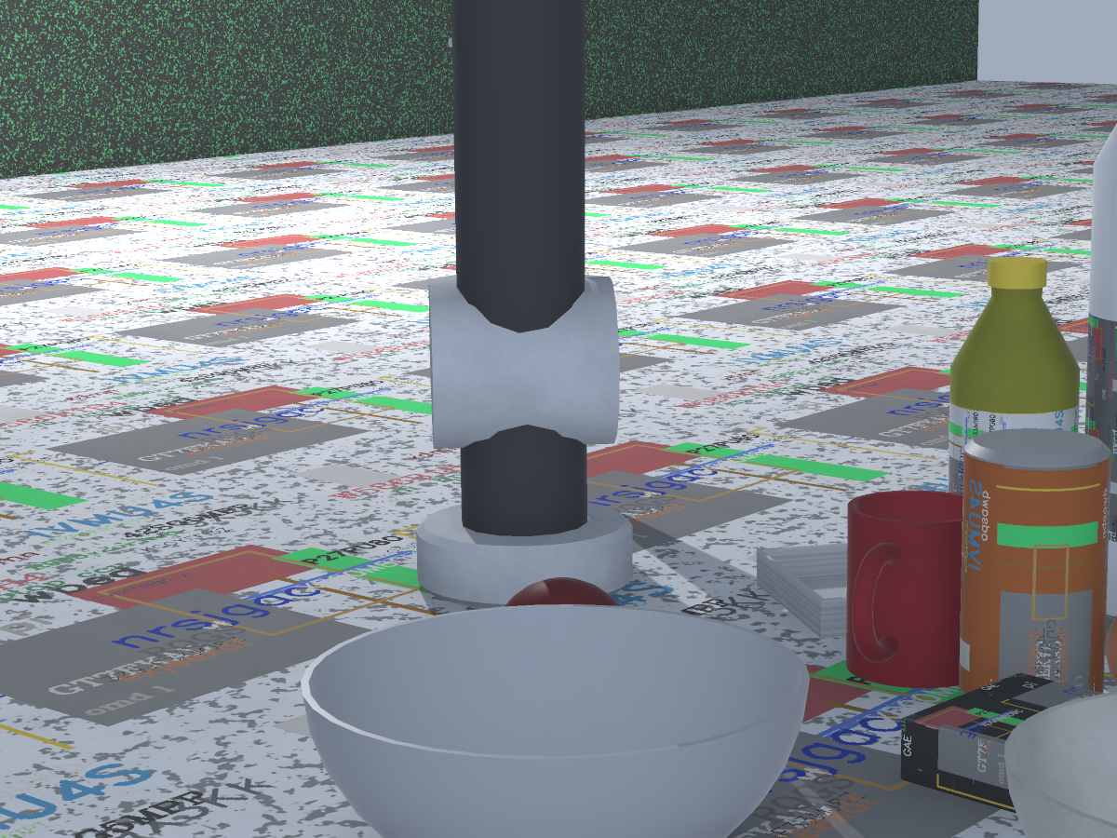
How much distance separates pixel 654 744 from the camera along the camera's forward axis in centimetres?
96.7

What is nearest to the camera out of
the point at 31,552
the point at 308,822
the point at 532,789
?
the point at 532,789

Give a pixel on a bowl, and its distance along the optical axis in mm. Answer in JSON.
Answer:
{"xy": [556, 709], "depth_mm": 985}

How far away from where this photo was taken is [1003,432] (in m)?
1.093

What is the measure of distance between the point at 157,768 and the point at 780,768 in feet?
0.970

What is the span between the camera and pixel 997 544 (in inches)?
41.62

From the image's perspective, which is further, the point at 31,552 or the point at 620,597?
the point at 31,552

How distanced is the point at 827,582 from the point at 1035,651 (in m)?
0.239

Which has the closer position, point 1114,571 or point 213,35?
point 1114,571

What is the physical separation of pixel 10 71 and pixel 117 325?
1.621 metres

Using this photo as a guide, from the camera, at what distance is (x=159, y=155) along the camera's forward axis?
398.0 centimetres

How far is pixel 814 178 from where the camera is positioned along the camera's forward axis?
3.562 m

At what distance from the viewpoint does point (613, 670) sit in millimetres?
987

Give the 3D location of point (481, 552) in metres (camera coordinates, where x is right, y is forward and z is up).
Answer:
(-0.041, 1.249, -0.071)

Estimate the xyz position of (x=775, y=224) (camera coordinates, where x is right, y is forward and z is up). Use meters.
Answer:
(0.275, 2.973, 0.246)

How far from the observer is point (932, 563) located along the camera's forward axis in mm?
1100

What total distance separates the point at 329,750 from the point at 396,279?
5.544 feet

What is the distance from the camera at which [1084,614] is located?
1.060 meters
